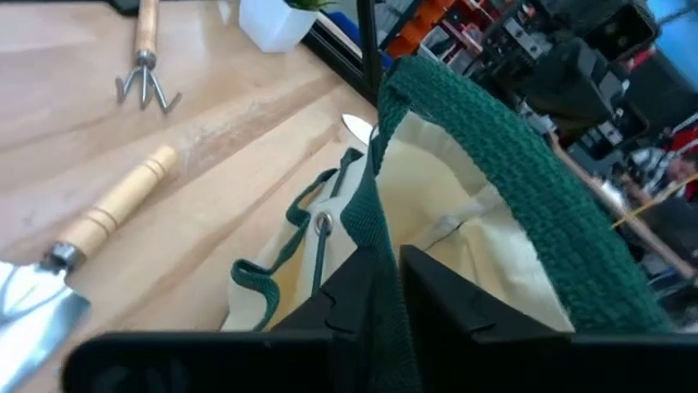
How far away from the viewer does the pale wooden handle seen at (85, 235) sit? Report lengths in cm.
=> 18 cm
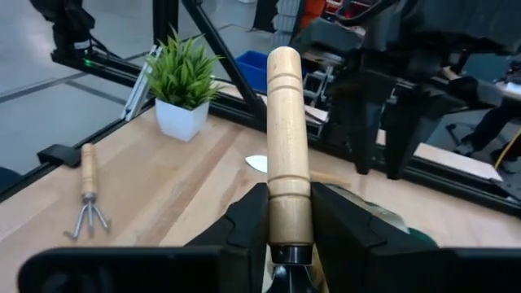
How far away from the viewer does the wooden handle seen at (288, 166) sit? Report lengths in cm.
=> 10 cm
